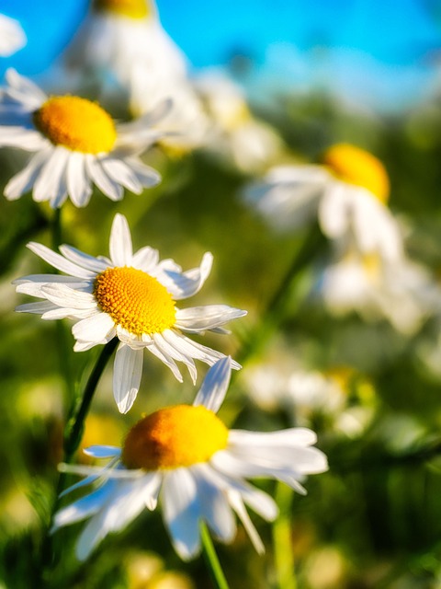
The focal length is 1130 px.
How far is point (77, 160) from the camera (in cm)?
19.8
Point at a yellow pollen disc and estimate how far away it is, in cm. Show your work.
Position in the image: (174, 438)
Edge pixels: (122, 451), (225, 427)
Size in the image = sqrt((225 - 122)^2 + (451 - 427)^2) = 106 px
Real size ≈ 1.4 cm
Depth = focal length * real size / size in the image = 1130 * 1.4 / 106 = 14.9 cm
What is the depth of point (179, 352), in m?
0.164
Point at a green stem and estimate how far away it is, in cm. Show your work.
Position in the image: (71, 450)
Edge pixels: (41, 586), (113, 338)
Size in the image = sqrt((113 - 41)^2 + (586 - 338)^2) = 258 px
Real size ≈ 3.7 cm
Depth = focal length * real size / size in the image = 1130 * 3.7 / 258 = 16.2 cm
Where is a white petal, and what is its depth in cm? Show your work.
Position in the image: (182, 512)
Edge pixels: (176, 468), (187, 560)
Size in the image = sqrt((187 - 176)^2 + (560 - 468)^2) = 93 px
Real size ≈ 1.2 cm
Depth = focal length * real size / size in the image = 1130 * 1.2 / 93 = 14.6 cm
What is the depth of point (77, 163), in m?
0.197
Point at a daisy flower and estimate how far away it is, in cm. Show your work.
Position in the image: (190, 472)
Edge pixels: (56, 514), (315, 441)
Size in the image = sqrt((315 - 56)^2 + (514 - 441)^2) = 269 px
Real size ≈ 3.5 cm
Depth = focal length * real size / size in the image = 1130 * 3.5 / 269 = 14.7 cm
